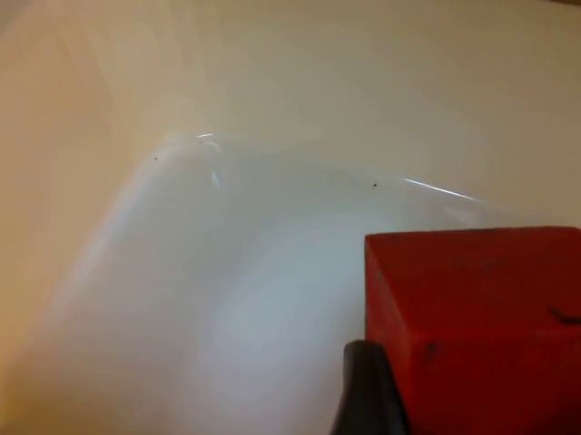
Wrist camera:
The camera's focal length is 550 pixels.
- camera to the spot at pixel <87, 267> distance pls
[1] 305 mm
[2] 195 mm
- [1]
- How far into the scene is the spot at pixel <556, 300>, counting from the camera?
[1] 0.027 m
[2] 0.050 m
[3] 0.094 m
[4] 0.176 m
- [3]
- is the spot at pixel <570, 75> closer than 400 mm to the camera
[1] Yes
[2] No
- [1]
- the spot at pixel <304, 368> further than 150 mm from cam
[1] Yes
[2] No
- [1]
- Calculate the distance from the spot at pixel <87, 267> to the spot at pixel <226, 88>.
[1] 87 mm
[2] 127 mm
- [2]
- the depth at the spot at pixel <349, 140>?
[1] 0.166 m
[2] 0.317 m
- [2]
